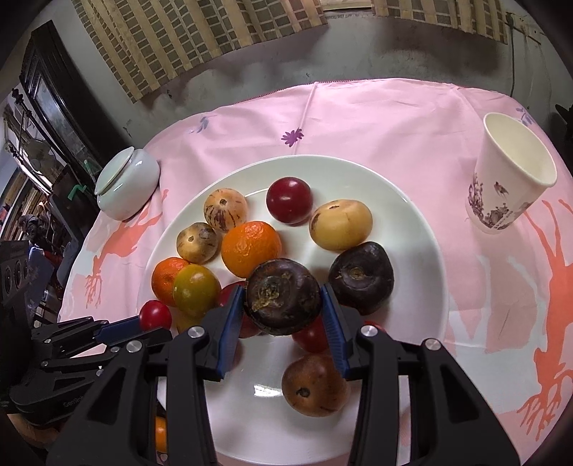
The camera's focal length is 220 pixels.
In this image, the depth of pixel (264, 234) is roughly 6.2 inches.
From the viewpoint of this photo, pixel (224, 292) is 5.8 inches away.
Measured from the camera, the closer of pixel (295, 75) and pixel (276, 365) is pixel (276, 365).
Weighing pixel (224, 96) against pixel (419, 327) for camera distance, the nearer is pixel (419, 327).
From the viewpoint of this photo, pixel (302, 372) is 4.2 inches away.
Pixel (302, 372) and pixel (264, 234) sit about 3.8 inches from each other.
